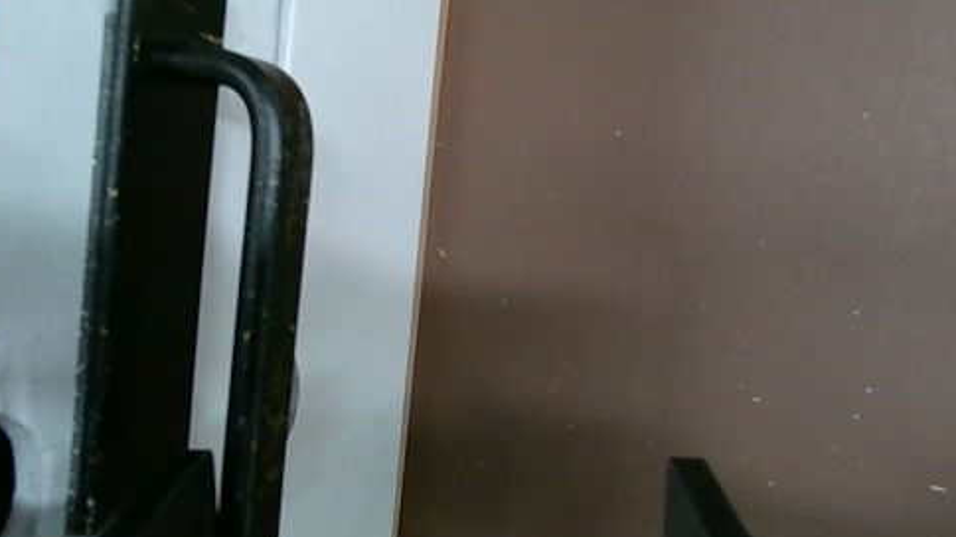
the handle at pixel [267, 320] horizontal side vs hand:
left
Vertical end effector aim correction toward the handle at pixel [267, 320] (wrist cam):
up
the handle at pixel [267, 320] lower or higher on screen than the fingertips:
higher
